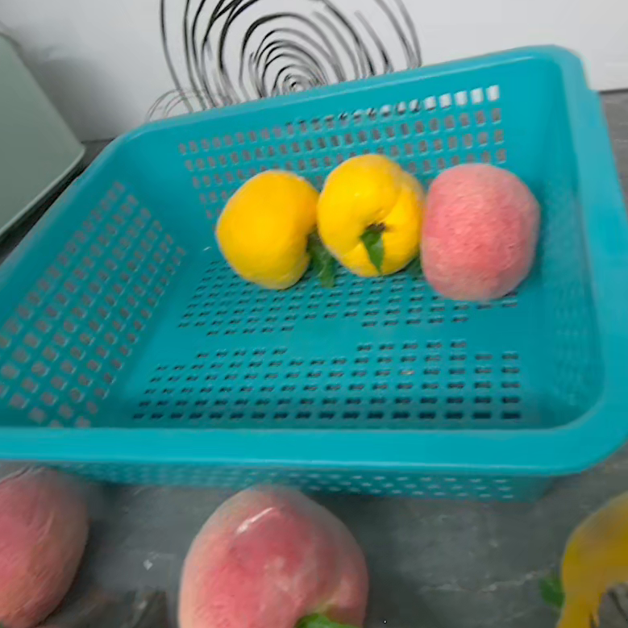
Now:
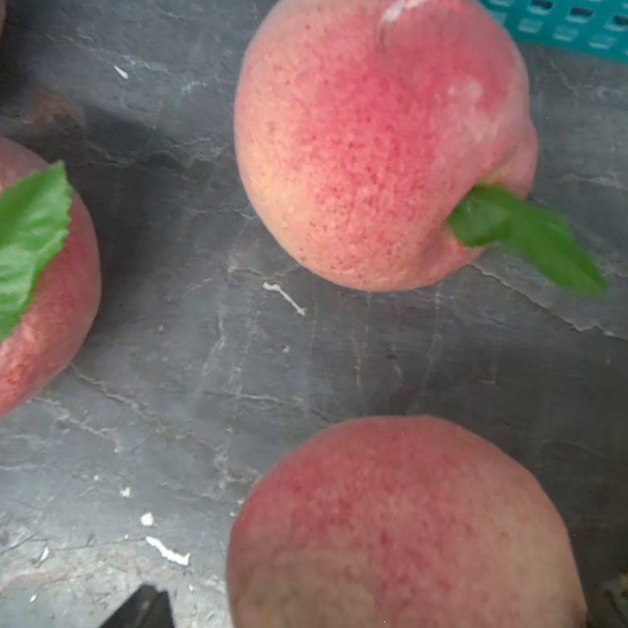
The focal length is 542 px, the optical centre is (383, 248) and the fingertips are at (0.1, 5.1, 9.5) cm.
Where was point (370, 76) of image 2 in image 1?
[225, 566]
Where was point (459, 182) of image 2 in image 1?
[281, 618]
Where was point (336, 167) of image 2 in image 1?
[211, 621]
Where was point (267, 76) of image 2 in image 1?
[188, 571]
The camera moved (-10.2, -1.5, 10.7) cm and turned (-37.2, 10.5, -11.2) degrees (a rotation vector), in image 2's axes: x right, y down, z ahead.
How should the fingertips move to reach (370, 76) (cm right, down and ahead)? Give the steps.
Match in image 1: (225, 566)
Lens distortion: small
With the camera's turn undone = (225, 566) rotated by (37.2, -10.5, 11.2) degrees = (112, 149)
Parallax in x = 112 − 370 = -258 px
Pixels from centre = 112 − 383 = -271 px
Depth = (focal length × move right − pixels from centre × move ahead) / parallax = (542 × (-10.2) − (-271) × 10.7) / (-258) = (-5528.4 − (-2899.7)) / (-258) = -2628.7 / (-258) = 10.2 cm
Right of the camera ≈ -0.2 cm
Down from the camera ≈ -3.0 cm
From the fingertips = (right, down, depth) − fingertips = (-0.2, -3.0, 10.2) − (0.1, 5.1, 9.5) = (-0.3, -8.1, 0.7) cm
If I closed now, would that point be between the fingertips? no
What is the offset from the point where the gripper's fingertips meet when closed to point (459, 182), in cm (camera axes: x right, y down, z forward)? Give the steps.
Match in image 1: (281, 618)
Lens distortion: small
With the camera's turn undone = (281, 618) rotated by (37.2, -10.5, 11.2) degrees = (167, 198)
Parallax in x = 167 − 459 = -292 px
Pixels from centre = 167 − 383 = -216 px
Depth = (focal length × move right − pixels from centre × move ahead) / parallax = (542 × (-10.2) − (-216) × 10.7) / (-292) = (-5528.4 − (-2311.2)) / (-292) = -3217.2 / (-292) = 11.0 cm
Right of the camera = (x − centre x) × depth / focal length = (459 − 383) × 11.0 / 542 = 1.5 cm
Down from the camera = (y − centre y) × depth / focal length = (182 − 248) × 11.0 / 542 = -1.3 cm
From the fingertips = (right, down, depth) − fingertips = (1.5, -1.3, 11.0) − (0.1, 5.1, 9.5) = (1.4, -6.4, 1.5) cm
If I closed now, would that point be between the fingertips? no
